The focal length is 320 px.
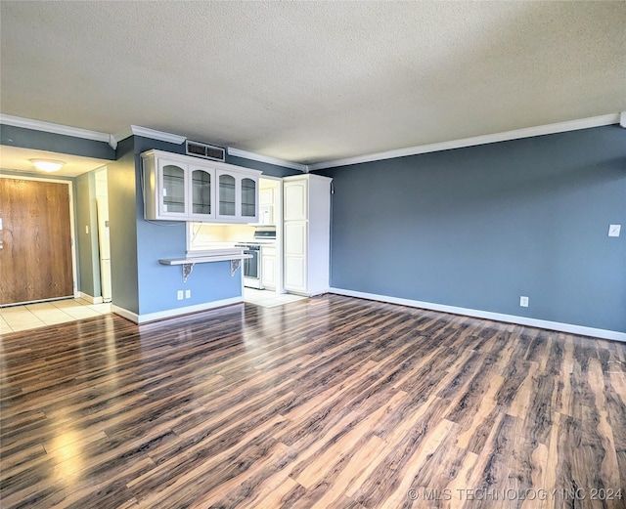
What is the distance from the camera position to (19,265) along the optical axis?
4.93 metres

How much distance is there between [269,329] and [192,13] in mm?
3061

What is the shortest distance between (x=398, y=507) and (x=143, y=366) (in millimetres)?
2339

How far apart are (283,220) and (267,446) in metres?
4.39

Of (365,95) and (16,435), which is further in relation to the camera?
(365,95)

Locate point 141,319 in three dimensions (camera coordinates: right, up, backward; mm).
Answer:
(-2147, -820, -3959)

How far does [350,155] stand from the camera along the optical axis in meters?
5.32

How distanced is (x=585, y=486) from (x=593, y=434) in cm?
55

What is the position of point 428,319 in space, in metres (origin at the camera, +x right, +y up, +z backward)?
(1.57, -0.89, -4.29)

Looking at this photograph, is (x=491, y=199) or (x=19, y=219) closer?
(x=491, y=199)

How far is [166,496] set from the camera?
1.44m

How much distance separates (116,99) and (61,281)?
3.95 m

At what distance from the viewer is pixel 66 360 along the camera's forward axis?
2.92m

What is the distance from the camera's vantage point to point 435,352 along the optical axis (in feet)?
10.4

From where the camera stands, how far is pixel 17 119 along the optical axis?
3363mm

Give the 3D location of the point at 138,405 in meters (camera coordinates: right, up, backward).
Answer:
(-1.21, -1.05, -2.19)

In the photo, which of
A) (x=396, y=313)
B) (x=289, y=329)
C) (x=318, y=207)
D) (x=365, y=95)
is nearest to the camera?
(x=365, y=95)

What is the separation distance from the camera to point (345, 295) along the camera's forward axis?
18.9 feet

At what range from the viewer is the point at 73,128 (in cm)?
373

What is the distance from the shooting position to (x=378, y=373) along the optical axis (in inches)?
106

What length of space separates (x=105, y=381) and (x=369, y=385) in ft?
6.91

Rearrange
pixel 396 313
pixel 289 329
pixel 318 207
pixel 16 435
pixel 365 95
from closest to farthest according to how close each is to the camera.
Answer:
pixel 16 435
pixel 365 95
pixel 289 329
pixel 396 313
pixel 318 207

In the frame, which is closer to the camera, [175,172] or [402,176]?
[175,172]
